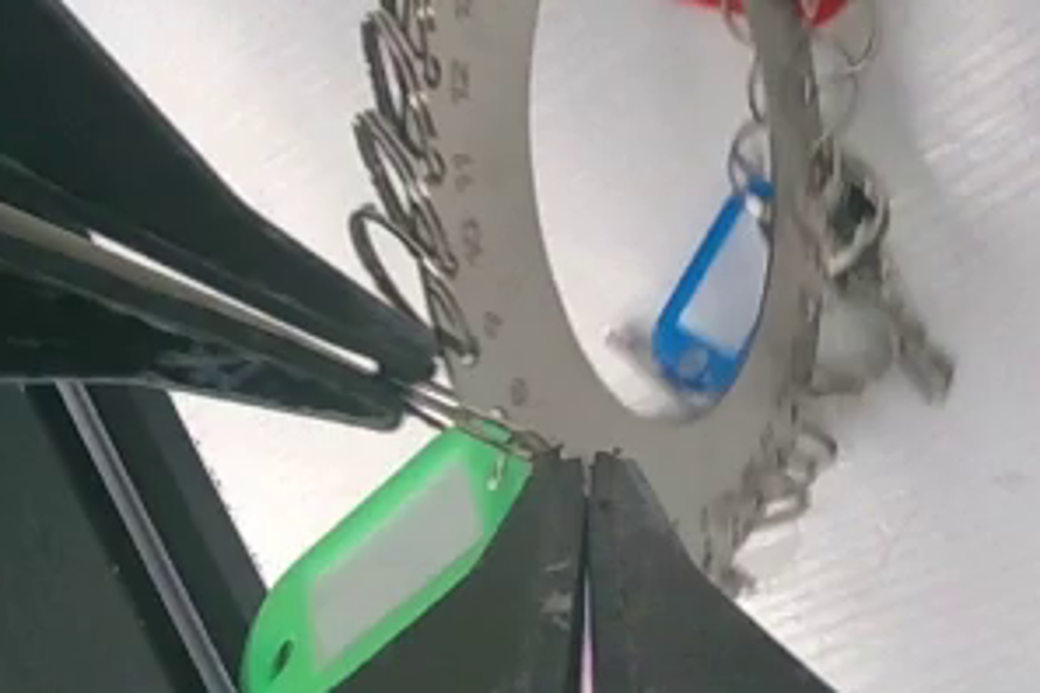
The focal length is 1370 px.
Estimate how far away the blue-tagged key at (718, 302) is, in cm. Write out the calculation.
Real span ≈ 3.9 cm
Edges: (676, 388), (758, 225)
Span in pixels = √((758 - 676)² + (388 - 225)²) = 182 px
Distance = focal length × real span / span in pixels = 1370 × 3.9 / 182 = 29.4 cm
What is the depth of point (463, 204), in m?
0.160
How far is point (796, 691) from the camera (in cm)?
8.4
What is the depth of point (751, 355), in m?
0.272
